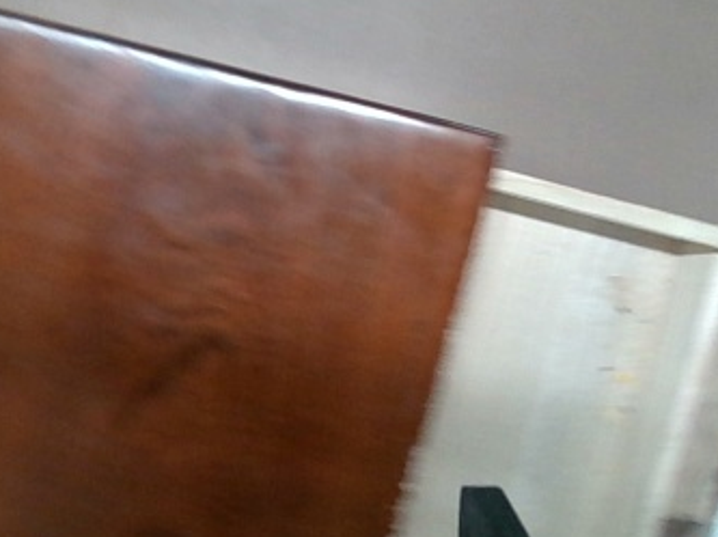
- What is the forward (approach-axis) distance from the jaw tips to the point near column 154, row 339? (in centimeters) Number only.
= 19.7
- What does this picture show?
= A blurry close view of a glossy reddish-brown surface with a pale, drawer-like compartment beside it, a grey background above and a dark gripper tip at the bottom edge.
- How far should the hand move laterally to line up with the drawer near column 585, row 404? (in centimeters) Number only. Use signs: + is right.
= 18.6
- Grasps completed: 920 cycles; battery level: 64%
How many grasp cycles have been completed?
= 920 grasp cycles have been completed.
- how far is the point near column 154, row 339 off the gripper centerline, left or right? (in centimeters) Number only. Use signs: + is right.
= -3.9
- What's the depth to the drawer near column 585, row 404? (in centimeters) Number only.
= 46.2
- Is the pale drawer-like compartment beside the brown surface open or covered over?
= Open, at least partly
